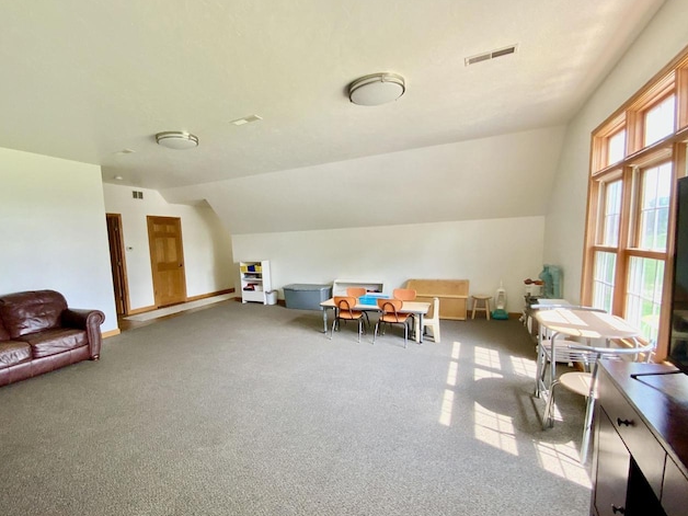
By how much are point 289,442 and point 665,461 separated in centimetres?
207

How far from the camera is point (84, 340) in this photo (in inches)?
149

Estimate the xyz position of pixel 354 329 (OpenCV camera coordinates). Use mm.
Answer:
(172, 1212, 5035)

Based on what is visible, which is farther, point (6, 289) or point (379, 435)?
point (6, 289)

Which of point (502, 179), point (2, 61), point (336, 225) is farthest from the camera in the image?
point (336, 225)

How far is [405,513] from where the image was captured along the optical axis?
1624 millimetres

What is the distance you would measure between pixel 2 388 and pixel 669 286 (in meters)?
5.99

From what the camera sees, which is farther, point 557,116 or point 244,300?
point 244,300

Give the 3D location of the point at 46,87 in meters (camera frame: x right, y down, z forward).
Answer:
(-2.34, -1.35, 2.31)

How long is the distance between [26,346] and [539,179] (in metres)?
7.00

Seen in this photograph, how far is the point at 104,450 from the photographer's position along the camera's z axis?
86.0 inches

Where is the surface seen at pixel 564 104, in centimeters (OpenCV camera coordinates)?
(233, -162, 315)

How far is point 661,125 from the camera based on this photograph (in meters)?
2.18

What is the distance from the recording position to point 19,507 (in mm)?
1720

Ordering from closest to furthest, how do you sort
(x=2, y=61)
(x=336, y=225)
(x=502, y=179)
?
(x=2, y=61) → (x=502, y=179) → (x=336, y=225)

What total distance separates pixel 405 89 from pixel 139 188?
6.34 m

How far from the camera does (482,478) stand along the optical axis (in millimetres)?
1854

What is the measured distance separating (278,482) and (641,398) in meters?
1.92

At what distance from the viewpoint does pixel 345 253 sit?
662 cm

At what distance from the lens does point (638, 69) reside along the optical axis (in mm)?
2178

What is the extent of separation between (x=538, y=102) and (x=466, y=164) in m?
1.47

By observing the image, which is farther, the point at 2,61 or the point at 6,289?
the point at 6,289

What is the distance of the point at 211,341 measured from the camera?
179 inches
